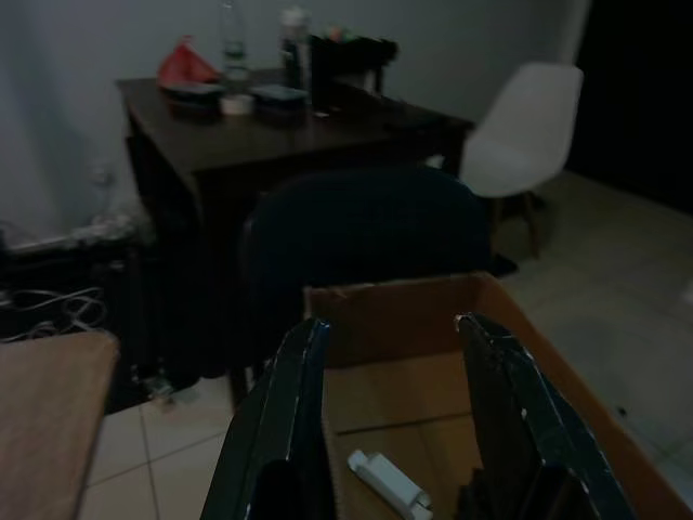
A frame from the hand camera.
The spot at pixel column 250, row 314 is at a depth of 26 inches.
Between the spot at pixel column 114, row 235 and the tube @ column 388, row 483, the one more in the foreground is the tube @ column 388, row 483.
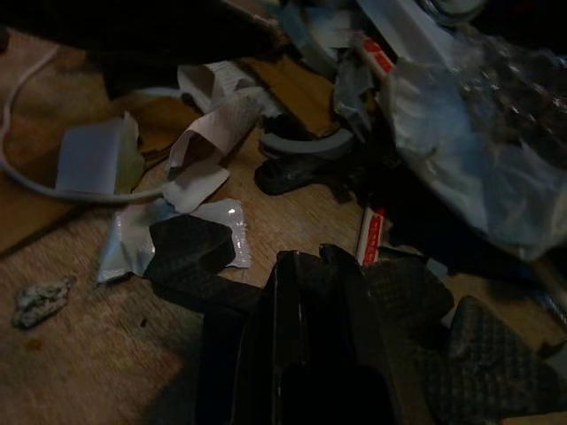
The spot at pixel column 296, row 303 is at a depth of 3 inches.
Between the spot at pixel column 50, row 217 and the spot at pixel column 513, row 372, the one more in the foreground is the spot at pixel column 513, row 372.
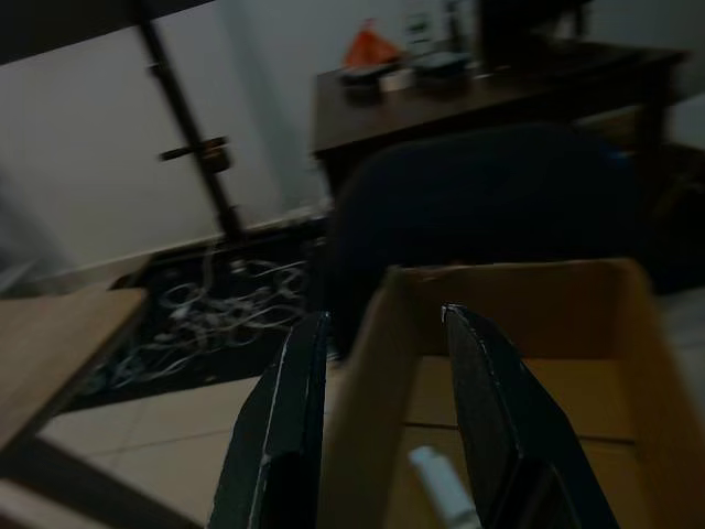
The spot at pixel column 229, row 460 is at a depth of 3 inches.
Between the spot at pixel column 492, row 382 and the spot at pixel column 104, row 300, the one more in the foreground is the spot at pixel column 492, row 382.
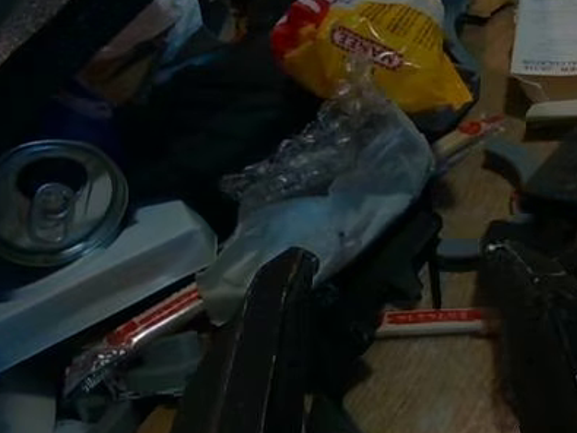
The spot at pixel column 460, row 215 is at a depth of 10 inches.
